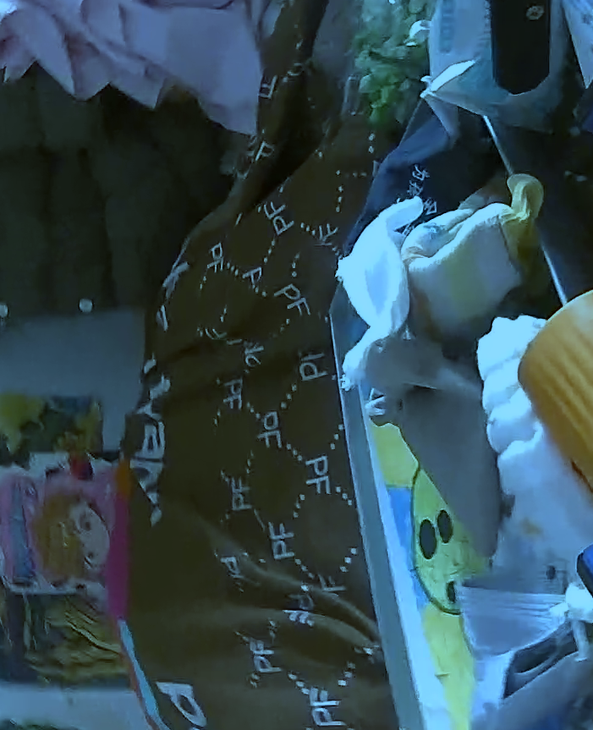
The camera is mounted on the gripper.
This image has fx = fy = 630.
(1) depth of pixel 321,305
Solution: 52.7 cm.
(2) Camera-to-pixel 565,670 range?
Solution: 18.9 cm.
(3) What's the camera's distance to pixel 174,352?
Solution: 70.0 cm.
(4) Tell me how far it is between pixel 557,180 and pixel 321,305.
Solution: 29.9 cm.
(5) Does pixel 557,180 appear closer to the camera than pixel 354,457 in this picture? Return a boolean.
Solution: True
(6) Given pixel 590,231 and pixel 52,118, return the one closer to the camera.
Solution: Pixel 590,231.
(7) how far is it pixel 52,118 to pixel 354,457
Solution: 58.2 cm.
